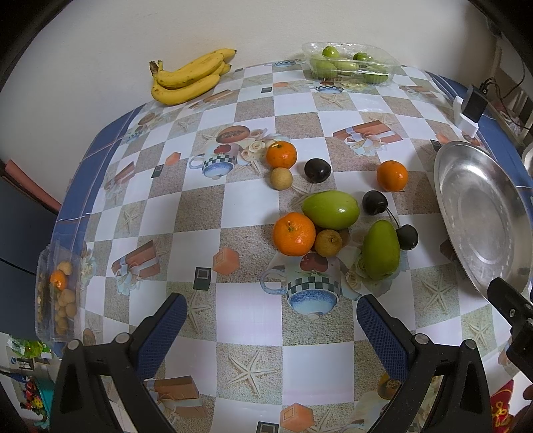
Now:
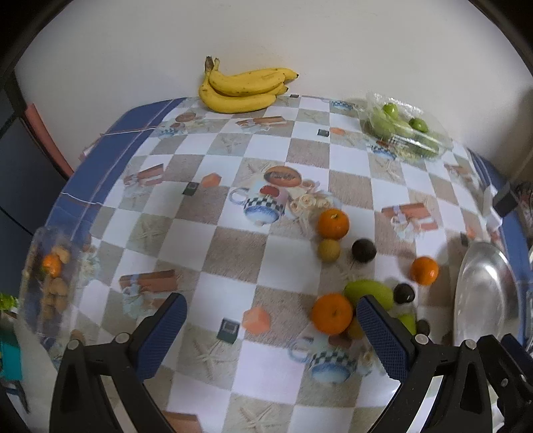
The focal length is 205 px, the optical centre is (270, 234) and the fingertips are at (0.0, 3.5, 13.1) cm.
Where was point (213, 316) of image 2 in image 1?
[187, 268]
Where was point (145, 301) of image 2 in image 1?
[133, 275]
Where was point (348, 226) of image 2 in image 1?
[295, 153]
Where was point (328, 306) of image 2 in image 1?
[284, 224]
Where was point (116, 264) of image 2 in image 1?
[108, 255]
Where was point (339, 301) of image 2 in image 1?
[295, 218]
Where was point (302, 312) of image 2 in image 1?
[267, 242]
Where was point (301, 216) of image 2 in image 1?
[253, 159]
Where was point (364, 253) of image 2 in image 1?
[316, 172]
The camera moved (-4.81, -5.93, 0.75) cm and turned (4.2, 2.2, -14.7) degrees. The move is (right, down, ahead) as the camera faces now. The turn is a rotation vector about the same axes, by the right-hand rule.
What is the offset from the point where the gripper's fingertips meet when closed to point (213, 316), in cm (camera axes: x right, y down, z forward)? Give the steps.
Match in image 1: (187, 268)
Lens distortion: too large to triangulate
Estimated depth: about 20.1 cm
Right of the camera: about -6.1 cm
Down from the camera: about 8.7 cm
From the fingertips = (right, down, depth) - fingertips = (-6.1, 8.7, 20.1) - (0.0, 3.5, 13.1) = (-6.1, 5.2, 7.0) cm
Would closing now pinch that exact spot? no
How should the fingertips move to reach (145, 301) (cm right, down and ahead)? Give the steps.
Match in image 1: (133, 275)
Lens distortion: too large to triangulate
Estimated depth: about 20.8 cm
Right of the camera: about -15.3 cm
Down from the camera: about 8.2 cm
From the fingertips = (right, down, depth) - fingertips = (-15.3, 8.2, 20.8) - (0.0, 3.5, 13.1) = (-15.3, 4.7, 7.7) cm
Would closing now pinch that exact spot? no
